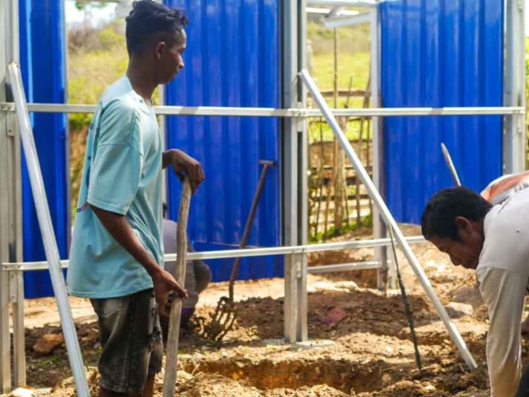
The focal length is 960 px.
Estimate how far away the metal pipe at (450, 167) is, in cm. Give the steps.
Endpoints: (441, 142), (460, 186)
Real size ≈ 38.2 cm
Apparent size = √((460 − 441)² + (186 − 142)²) = 48 px
Depth = focal length × real size / apparent size = 960 × 38.2 / 48 = 764.0 cm
